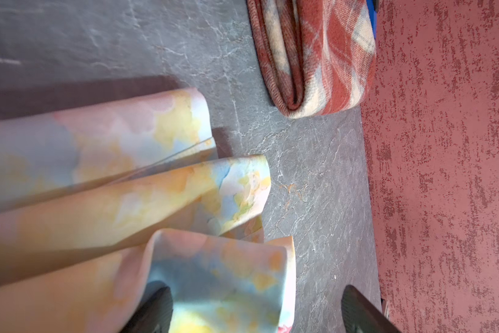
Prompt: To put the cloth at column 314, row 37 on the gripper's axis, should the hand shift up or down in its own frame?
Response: up

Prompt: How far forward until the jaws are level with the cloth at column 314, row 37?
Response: about 0.121 m

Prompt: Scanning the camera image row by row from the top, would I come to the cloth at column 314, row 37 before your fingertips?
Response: yes

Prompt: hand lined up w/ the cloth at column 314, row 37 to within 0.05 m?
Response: no

